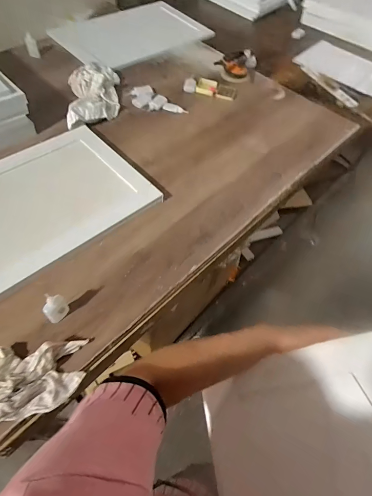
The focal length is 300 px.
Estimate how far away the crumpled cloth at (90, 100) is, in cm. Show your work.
Edges: (93, 63), (93, 123)
True size ≈ 21.1 cm
Size in the image = 123 - 63 = 60 px
Depth = focal length × true size / size in the image = 300 × 21.1 / 60 = 105.5 cm
